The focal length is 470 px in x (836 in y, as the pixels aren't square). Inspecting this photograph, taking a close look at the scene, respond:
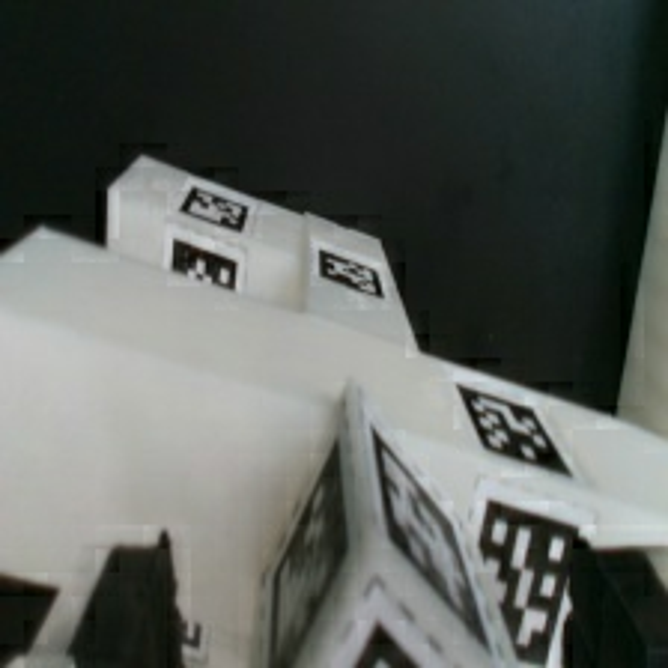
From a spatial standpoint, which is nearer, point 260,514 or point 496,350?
point 260,514

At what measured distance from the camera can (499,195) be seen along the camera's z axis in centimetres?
18.3

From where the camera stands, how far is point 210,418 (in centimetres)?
8.7

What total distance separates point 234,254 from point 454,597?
104 mm

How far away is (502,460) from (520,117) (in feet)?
0.364

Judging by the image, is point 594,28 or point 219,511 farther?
point 594,28

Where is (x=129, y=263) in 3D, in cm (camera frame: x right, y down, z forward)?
(-4.8, -0.8, 10.8)

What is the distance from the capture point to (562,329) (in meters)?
0.195

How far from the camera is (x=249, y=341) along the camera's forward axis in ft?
0.320

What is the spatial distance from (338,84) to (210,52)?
0.046 metres

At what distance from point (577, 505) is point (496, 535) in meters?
0.016

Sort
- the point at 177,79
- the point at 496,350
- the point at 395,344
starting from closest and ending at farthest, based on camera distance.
the point at 395,344 → the point at 177,79 → the point at 496,350

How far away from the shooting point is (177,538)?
0.090m

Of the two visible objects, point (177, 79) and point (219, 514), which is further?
point (177, 79)

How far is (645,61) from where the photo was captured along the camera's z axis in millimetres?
177

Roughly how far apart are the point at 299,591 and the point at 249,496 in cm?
2.0

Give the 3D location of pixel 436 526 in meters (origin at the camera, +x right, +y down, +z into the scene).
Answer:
(0.016, 0.019, 0.078)

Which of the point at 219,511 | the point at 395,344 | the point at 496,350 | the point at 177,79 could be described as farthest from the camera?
the point at 496,350

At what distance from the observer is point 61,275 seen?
96 mm

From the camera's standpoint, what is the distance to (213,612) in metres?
0.093

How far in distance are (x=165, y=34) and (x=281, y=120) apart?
0.043 meters

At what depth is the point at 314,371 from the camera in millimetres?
96

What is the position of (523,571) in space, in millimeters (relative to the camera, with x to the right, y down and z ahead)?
(36, 27, 93)
